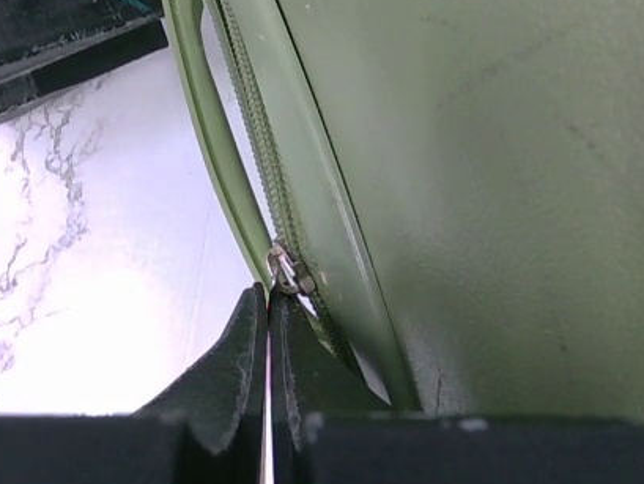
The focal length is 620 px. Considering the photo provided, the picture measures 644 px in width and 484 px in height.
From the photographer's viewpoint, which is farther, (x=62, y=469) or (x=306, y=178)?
(x=306, y=178)

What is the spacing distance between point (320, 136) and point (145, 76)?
6.44 inches

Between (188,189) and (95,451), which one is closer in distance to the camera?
(95,451)

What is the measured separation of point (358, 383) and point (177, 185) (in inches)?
7.51

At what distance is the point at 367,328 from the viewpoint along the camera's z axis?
13.4 cm

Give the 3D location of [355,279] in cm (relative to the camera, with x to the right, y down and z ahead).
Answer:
(0.7, 0.8, 13.4)

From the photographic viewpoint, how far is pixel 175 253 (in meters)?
0.26

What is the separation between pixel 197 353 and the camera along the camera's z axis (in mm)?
257

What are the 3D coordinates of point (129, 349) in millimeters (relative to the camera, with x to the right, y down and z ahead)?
(-81, 45, 256)

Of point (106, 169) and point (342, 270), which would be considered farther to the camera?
point (106, 169)

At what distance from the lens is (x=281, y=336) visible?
0.11 m

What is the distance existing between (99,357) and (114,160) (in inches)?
3.34

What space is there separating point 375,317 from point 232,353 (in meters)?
0.04

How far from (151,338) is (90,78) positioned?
10.9cm

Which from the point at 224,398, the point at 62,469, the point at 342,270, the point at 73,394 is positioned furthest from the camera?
the point at 73,394

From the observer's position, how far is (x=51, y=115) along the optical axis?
0.26 metres

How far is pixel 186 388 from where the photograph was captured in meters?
0.09

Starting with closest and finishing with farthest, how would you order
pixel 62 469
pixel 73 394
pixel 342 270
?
pixel 62 469, pixel 342 270, pixel 73 394

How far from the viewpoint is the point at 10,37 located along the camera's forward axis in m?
0.18

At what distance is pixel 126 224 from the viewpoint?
10.27 inches

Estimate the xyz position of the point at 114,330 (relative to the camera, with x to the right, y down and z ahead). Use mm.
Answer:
(-88, 37, 257)

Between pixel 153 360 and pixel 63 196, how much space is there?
0.08 metres

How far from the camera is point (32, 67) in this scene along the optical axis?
0.18 m
